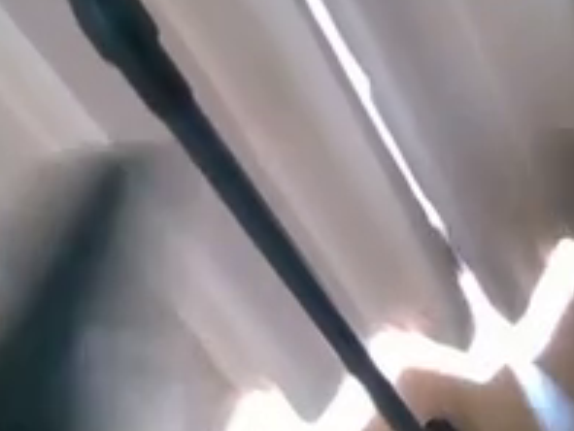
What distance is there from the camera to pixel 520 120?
1012 millimetres

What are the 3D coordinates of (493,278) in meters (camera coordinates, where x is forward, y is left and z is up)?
(1.166, -0.249, -0.076)

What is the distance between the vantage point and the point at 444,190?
1036 mm

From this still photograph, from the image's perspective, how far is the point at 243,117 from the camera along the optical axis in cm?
97.8

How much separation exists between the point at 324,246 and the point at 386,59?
30.4 centimetres

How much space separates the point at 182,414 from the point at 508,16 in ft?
2.154

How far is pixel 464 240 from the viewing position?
110.0 cm

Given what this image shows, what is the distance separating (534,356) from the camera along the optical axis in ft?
3.975

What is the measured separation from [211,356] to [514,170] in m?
0.448

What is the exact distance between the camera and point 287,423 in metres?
1.311

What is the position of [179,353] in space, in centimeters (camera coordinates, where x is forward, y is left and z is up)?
(118.8, 13.4, -17.1)

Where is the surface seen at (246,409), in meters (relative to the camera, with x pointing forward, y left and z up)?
(1.318, 0.057, -0.265)

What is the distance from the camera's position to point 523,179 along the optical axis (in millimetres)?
1073

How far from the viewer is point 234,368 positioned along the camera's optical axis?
4.123 ft

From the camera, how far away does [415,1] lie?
2.850 ft
